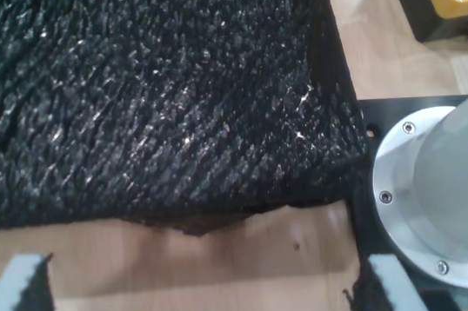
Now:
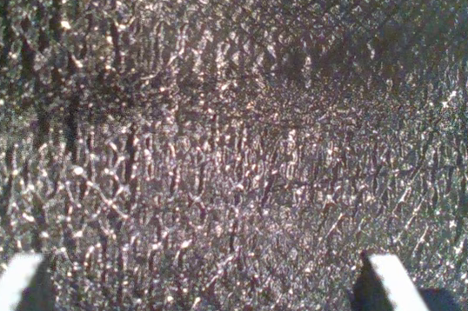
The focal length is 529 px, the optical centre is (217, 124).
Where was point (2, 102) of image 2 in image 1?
out of view
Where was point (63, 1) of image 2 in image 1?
out of view
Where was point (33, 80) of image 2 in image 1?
out of view
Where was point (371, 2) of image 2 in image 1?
out of view
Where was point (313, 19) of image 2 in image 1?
out of view
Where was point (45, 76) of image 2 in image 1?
out of view
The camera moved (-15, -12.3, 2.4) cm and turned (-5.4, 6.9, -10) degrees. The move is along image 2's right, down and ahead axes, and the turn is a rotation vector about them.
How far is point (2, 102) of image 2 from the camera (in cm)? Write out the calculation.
In image 1: out of view, so can't triangulate
Estimated depth ≈ 22.1 cm
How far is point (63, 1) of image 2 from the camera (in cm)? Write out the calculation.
In image 1: out of view, so can't triangulate
Estimated depth ≈ 24.1 cm
